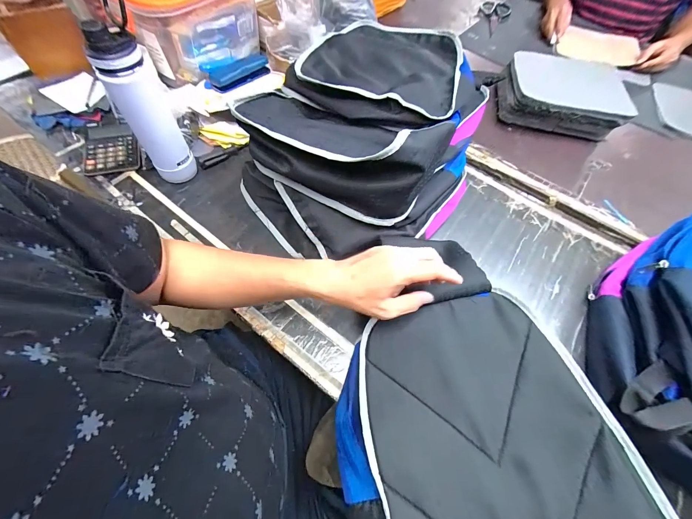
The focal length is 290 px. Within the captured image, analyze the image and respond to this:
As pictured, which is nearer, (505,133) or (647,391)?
(647,391)

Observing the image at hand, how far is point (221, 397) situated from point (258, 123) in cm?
37.0

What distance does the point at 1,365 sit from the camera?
15.5 centimetres

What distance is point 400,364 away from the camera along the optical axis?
40.6 cm

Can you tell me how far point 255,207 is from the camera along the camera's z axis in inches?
23.15

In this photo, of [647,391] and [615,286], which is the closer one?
[647,391]

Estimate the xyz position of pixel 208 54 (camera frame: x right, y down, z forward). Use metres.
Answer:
(-0.357, -0.533, 0.757)

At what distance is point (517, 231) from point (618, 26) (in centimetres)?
105.3

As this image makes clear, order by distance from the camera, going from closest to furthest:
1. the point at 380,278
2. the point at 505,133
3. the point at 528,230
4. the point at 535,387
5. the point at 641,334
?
the point at 380,278 < the point at 535,387 < the point at 641,334 < the point at 528,230 < the point at 505,133

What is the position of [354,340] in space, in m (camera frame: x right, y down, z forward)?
(0.014, 0.133, 0.482)

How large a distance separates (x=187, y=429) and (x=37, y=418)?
0.123 m

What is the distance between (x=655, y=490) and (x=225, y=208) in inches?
29.28

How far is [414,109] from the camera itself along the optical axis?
48.4 centimetres

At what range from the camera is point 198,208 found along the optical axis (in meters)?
0.595

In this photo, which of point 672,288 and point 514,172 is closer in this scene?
point 672,288

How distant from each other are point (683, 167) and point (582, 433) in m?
0.712

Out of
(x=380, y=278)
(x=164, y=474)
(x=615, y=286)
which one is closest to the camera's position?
(x=164, y=474)

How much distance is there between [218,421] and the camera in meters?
0.291

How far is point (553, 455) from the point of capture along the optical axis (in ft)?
1.162

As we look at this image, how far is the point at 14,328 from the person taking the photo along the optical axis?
0.168m

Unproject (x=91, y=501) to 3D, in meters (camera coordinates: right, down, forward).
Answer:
(-0.157, 0.149, 0.180)

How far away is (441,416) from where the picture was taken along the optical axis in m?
0.388

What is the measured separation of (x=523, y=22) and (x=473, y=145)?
673 mm
